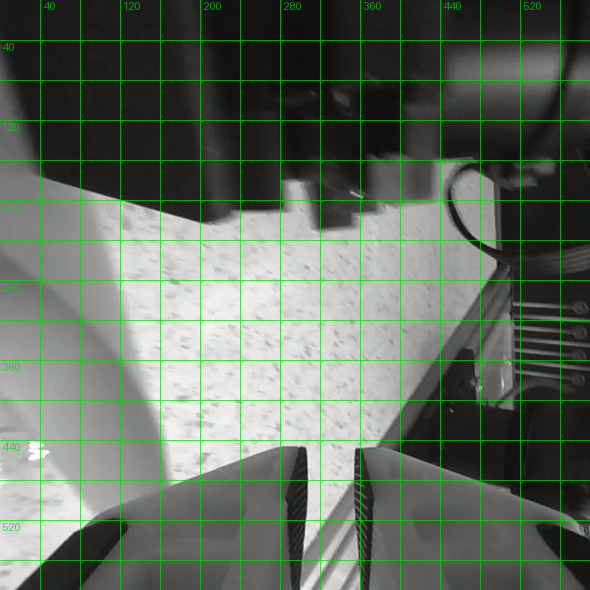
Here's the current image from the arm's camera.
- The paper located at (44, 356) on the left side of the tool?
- yes
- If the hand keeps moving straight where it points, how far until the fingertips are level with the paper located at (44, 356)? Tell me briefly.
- 4.4 cm ahead.
